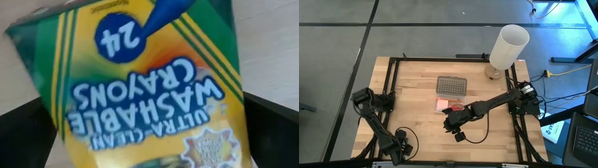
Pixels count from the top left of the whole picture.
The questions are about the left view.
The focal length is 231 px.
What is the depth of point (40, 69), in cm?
7.9
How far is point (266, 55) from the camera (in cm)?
11.0
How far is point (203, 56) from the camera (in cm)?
7.5
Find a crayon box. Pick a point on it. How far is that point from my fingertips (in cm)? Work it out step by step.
Where the fingertips would meet: pixel (142, 102), depth ≈ 11.0 cm
Crayon box: pixel (140, 74), depth ≈ 7.8 cm
Forward = object depth - fingertip depth = 7.8 - 11.0 = -3.2 cm
Right of the fingertips ≈ -0.4 cm
Down from the fingertips ≈ -1.5 cm
Distance = sqrt(forward^2 + right^2 + down^2) = sqrt((-3.2)^2 + (-0.4)^2 + (-1.5)^2) = 3.6 cm
